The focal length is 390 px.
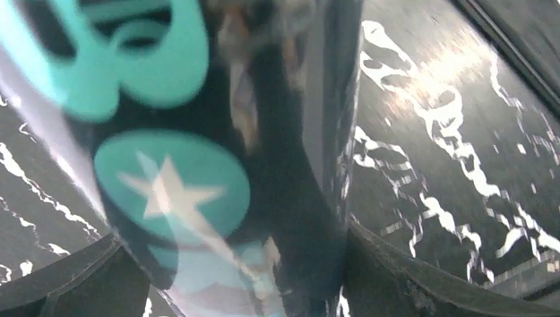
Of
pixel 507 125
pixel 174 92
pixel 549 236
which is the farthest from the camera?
pixel 549 236

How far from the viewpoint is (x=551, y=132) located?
0.830 feet

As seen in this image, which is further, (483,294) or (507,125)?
(507,125)

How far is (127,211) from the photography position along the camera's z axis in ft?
0.24

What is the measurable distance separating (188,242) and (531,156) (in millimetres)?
254

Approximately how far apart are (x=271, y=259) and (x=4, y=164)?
0.973 feet

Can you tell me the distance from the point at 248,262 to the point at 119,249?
42mm

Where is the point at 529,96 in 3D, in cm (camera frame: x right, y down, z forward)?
(15.0, -3.7, 24.6)

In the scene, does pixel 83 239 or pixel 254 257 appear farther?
pixel 83 239

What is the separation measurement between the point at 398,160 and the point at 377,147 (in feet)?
0.06

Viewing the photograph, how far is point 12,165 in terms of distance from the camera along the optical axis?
290 mm

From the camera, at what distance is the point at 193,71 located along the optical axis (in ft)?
0.18

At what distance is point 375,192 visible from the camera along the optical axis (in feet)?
0.90

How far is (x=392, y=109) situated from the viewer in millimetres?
256

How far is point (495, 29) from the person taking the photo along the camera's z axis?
0.23 m

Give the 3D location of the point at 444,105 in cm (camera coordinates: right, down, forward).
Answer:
(10.3, -3.3, 25.3)

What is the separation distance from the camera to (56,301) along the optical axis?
0.228 ft

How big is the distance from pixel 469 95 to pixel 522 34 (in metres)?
0.04

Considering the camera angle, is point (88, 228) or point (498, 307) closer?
point (498, 307)

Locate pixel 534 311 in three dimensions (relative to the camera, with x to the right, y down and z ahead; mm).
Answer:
(41, 25, 64)

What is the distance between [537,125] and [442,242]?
0.10 metres

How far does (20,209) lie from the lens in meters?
0.30

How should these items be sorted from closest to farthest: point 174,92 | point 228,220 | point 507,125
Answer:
point 174,92, point 228,220, point 507,125
